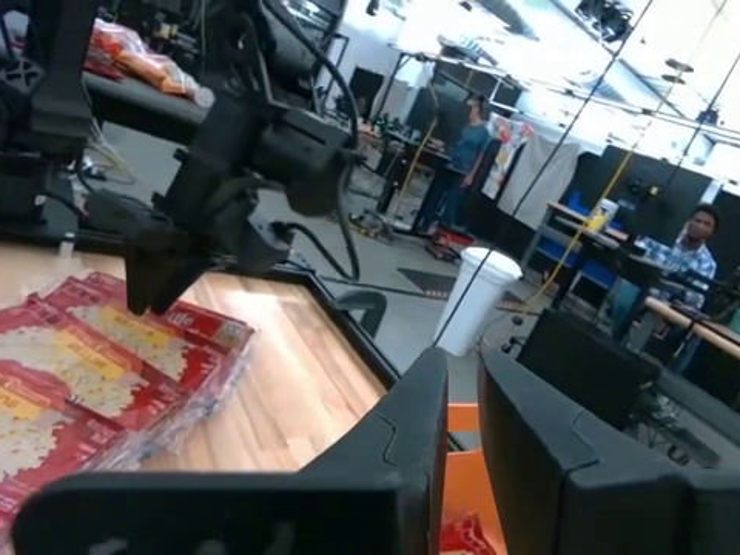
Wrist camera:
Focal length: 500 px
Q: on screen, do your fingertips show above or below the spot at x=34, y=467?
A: above
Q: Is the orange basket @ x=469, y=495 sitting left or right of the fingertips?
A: right
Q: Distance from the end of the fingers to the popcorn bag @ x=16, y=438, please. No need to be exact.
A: approx. 31 cm
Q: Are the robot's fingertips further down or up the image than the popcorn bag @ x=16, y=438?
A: up
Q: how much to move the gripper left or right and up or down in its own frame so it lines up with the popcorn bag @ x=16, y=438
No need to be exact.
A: left 25 cm, down 13 cm
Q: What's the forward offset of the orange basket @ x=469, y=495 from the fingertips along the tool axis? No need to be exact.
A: approx. 17 cm
